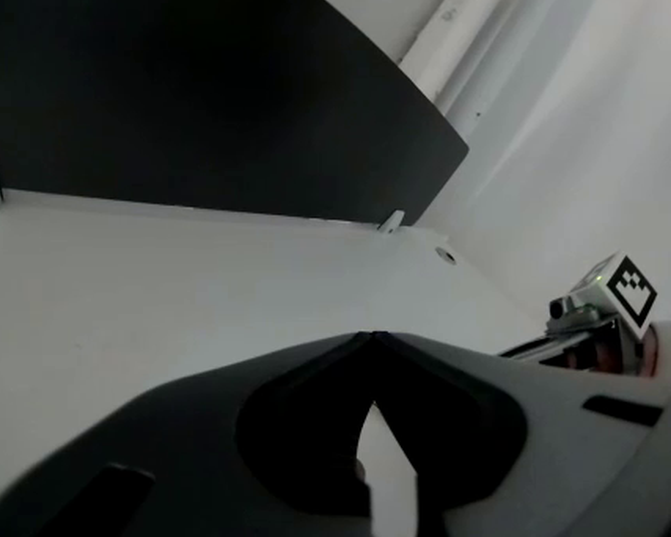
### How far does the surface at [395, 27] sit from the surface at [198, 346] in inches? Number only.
21.0

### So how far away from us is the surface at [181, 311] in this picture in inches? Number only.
7.7

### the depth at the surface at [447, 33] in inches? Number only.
9.7

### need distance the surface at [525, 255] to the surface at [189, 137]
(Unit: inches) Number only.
34.1

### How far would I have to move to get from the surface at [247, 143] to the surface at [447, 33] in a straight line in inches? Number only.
14.9

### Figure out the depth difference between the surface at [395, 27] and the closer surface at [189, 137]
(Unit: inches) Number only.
3.6

